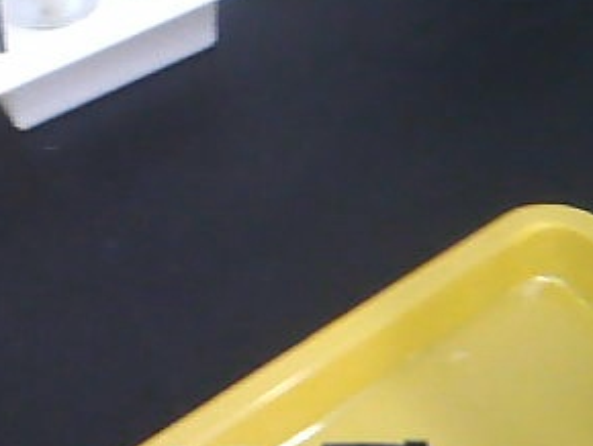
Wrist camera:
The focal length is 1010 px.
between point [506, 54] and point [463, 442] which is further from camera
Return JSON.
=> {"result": "point [506, 54]"}
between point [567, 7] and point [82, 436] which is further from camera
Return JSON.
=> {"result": "point [567, 7]"}
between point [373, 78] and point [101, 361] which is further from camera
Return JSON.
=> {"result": "point [373, 78]"}
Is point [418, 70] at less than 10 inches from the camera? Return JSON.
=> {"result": false}
